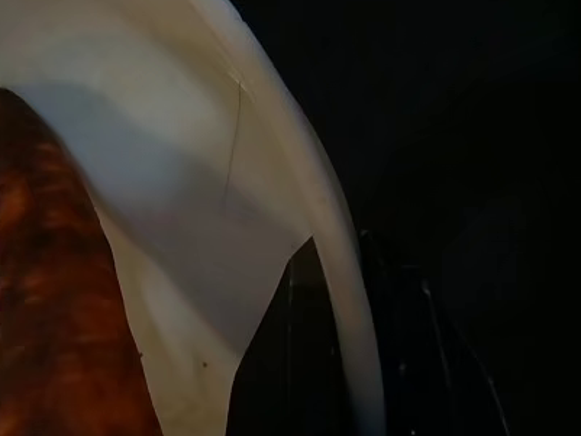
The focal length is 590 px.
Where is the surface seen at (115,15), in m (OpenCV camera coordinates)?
(-0.034, -0.039, 0.113)

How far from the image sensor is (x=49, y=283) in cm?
11.8

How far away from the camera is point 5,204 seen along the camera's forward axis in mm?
137

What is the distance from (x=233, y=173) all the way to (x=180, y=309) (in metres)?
0.037

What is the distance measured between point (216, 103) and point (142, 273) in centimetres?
4.6

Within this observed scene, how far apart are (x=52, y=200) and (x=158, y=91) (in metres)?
0.039

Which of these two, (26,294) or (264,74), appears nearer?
(264,74)

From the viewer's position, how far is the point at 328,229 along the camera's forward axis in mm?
74

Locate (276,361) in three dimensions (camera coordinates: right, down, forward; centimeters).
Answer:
(-0.2, 1.7, 7.3)

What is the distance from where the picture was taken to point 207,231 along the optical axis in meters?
0.123

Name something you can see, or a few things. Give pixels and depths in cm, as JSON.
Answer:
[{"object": "white bowl", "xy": [131, 97], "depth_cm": 12.3}, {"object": "long orange-brown root vegetable", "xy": [57, 328], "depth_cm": 11.2}]

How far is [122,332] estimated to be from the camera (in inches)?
4.80

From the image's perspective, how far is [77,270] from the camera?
126 millimetres

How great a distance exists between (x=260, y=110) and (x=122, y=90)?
0.063 m

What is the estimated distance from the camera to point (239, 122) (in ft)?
0.363

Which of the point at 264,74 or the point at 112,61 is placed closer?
the point at 264,74

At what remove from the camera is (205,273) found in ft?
0.415
